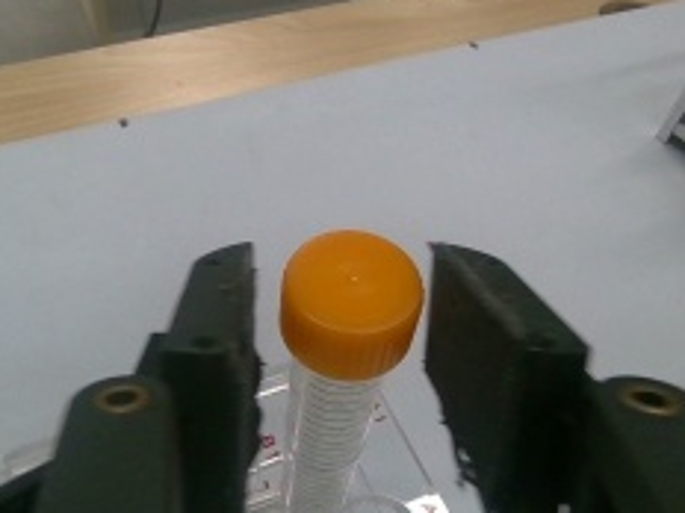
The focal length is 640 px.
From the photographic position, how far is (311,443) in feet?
0.33

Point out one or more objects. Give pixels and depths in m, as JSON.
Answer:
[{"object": "orange-capped tube", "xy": [352, 302], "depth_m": 0.079}]

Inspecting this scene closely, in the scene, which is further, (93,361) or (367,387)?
(93,361)

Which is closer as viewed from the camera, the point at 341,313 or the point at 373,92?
the point at 341,313

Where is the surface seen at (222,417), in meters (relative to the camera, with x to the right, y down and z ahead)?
(-0.014, 0.019, 0.075)

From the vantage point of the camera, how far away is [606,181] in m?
0.31

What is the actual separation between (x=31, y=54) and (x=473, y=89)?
4.970 feet

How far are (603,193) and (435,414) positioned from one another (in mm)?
145

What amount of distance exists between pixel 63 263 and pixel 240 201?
78 millimetres

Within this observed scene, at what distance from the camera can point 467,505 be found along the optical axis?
197 mm

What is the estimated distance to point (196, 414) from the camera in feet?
0.24

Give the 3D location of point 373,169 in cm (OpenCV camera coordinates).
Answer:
(1.3, -3.9, 29.8)

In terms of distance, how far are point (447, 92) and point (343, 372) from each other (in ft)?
0.94

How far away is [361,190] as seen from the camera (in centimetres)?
28.8

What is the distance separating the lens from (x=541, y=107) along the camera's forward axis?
1.121ft

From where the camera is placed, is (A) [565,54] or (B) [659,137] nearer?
(B) [659,137]

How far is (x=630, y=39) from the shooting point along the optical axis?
396 millimetres

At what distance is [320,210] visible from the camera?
0.28 m
